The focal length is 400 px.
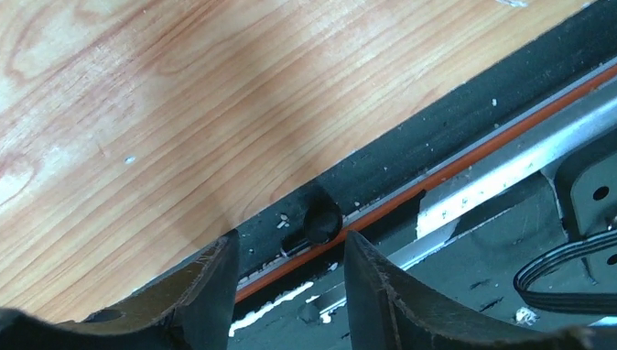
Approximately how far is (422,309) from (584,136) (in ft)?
0.35

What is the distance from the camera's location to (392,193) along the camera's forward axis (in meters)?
0.16

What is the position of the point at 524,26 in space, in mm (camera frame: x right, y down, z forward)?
(63, -43, 119)

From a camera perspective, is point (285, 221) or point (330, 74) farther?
point (285, 221)

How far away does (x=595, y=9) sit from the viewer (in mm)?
141

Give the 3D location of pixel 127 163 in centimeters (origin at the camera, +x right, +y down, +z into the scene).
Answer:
(-5.4, -0.3, 11.7)

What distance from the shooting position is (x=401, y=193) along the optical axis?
0.525ft

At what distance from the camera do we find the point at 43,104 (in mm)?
104

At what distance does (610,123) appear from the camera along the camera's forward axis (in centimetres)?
14.4

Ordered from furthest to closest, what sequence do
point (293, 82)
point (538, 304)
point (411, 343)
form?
point (538, 304), point (293, 82), point (411, 343)

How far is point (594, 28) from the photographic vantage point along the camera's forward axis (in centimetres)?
14.5

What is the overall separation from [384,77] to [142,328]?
0.303 ft

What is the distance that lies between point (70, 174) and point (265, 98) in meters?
0.06

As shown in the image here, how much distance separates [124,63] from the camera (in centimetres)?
10.4

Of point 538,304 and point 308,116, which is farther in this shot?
point 538,304

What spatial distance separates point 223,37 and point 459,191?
0.10 m

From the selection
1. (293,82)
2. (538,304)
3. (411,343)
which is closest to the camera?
(411,343)

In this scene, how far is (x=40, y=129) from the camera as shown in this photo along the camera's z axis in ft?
0.35

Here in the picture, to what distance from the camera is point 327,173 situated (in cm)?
15.2

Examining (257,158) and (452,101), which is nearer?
(257,158)

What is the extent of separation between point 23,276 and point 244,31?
0.361 feet

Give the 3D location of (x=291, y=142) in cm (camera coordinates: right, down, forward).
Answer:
(-0.5, -1.0, 12.3)

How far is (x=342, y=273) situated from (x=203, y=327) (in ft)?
0.25
